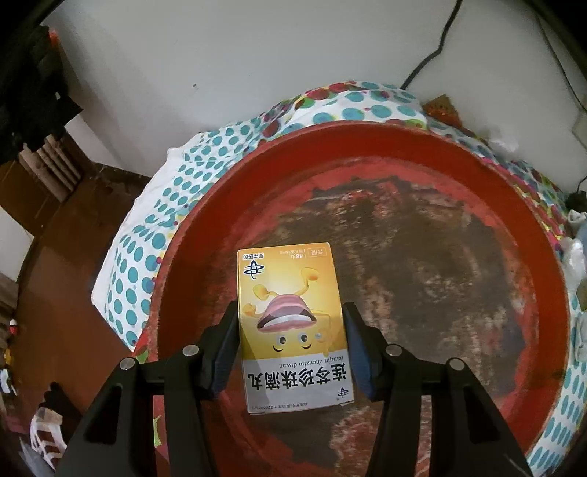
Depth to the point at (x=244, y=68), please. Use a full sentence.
The point at (x=244, y=68) has a depth from the camera of 32.1 cm.
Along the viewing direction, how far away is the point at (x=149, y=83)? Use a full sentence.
From where the picture was taken, the point at (x=149, y=83) is about 41.8 cm away.
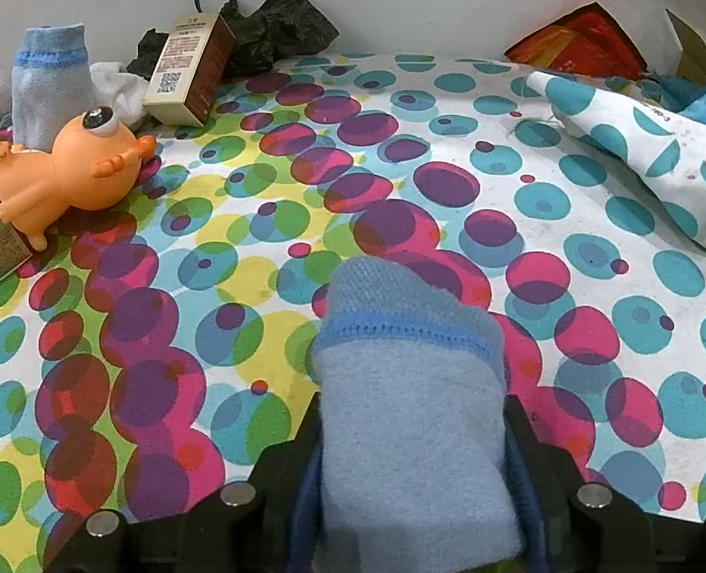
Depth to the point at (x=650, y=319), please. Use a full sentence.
The point at (x=650, y=319) has a depth from the camera of 13.9 cm.
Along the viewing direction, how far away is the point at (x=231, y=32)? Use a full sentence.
From where the picture was taken, the point at (x=231, y=32) is about 24.2 cm away.
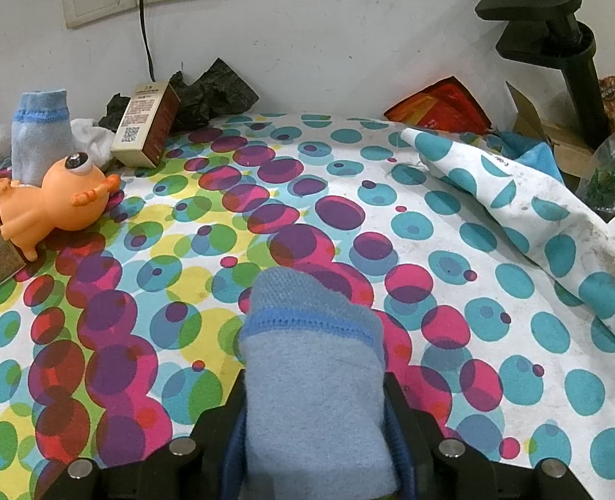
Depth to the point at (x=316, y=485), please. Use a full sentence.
The point at (x=316, y=485) has a depth from the camera of 7.0 cm.
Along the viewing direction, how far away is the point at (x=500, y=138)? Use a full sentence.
From where the picture was taken, the point at (x=500, y=138) is about 27.4 cm away.
